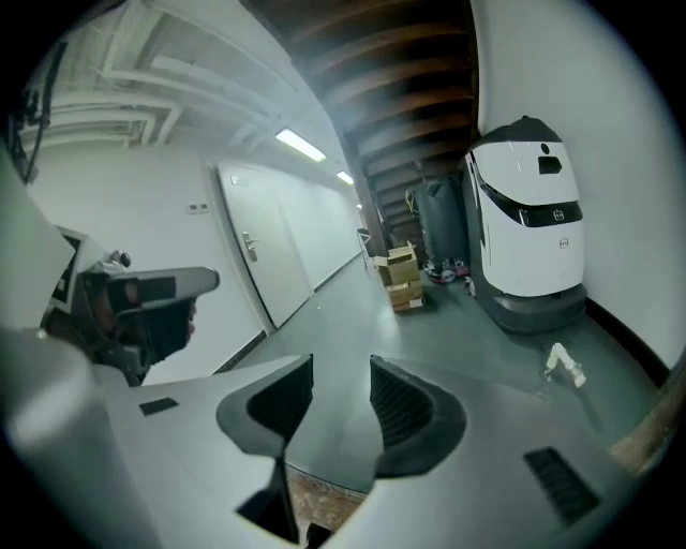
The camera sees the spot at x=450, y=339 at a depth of 86cm.
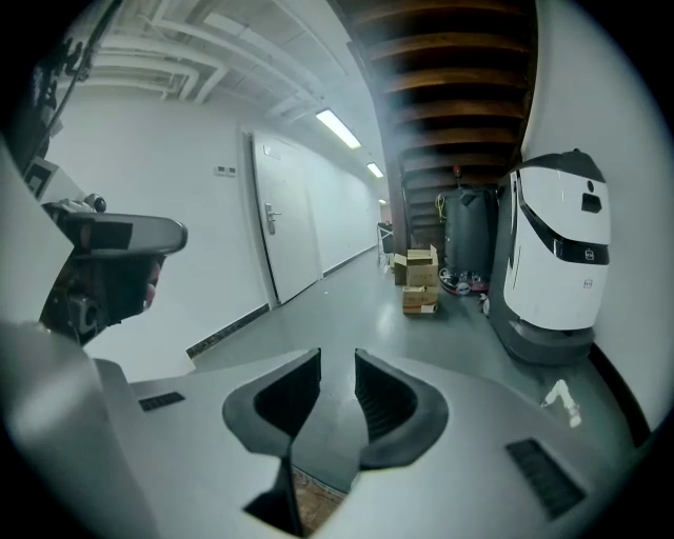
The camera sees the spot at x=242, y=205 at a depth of 135cm.
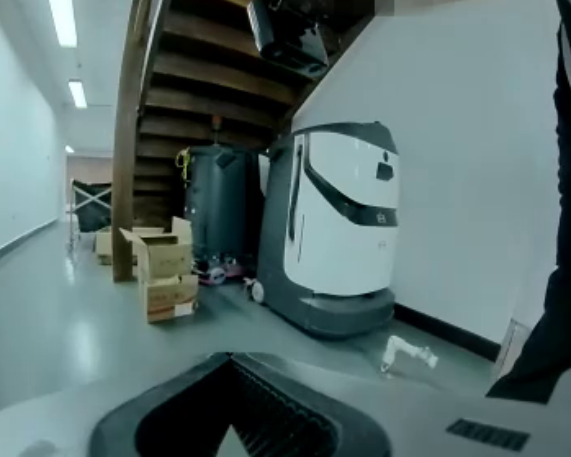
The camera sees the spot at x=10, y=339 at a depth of 61cm.
